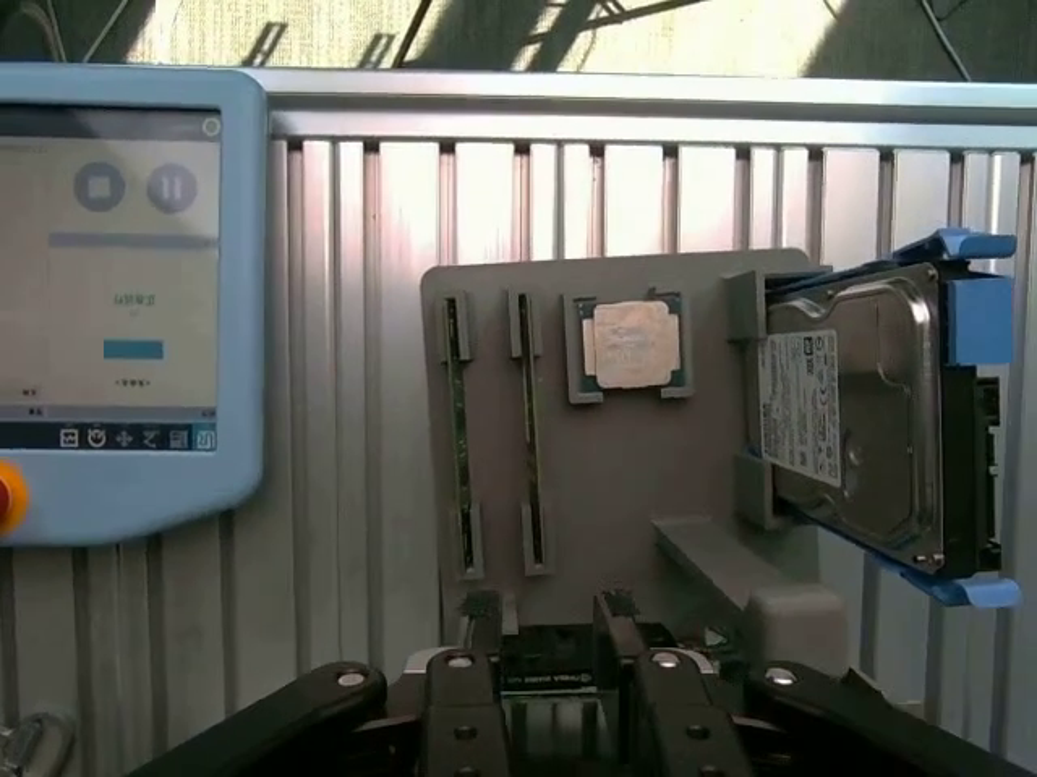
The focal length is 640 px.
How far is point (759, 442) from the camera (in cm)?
32.5
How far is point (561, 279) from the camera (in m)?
0.336
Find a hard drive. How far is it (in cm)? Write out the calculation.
Position in the image: (877, 416)
Opposite edges: (875, 550), (883, 262)
Size in the image = √((883 − 875)² + (550 − 262)²) = 288 px
True size ≈ 10.3 cm
Distance from the camera = focal length × true size ÷ size in the image = 640 × 10.3 ÷ 288 = 22.9 cm
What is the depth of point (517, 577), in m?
0.341
